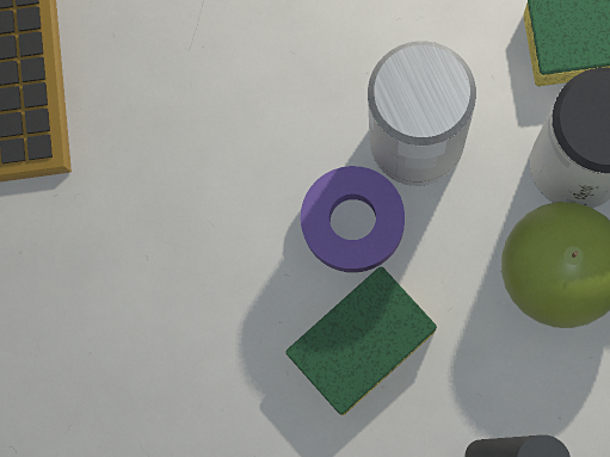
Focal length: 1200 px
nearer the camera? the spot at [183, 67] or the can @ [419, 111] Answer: the can @ [419, 111]
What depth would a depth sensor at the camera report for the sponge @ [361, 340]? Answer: approximately 789 mm
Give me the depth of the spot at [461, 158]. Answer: approximately 835 mm
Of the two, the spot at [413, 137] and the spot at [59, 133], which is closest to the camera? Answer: the spot at [413, 137]
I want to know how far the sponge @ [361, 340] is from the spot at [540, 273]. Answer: approximately 127 mm
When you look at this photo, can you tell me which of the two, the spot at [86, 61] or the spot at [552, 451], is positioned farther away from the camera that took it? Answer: the spot at [86, 61]
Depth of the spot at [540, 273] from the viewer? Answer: approximately 747 mm
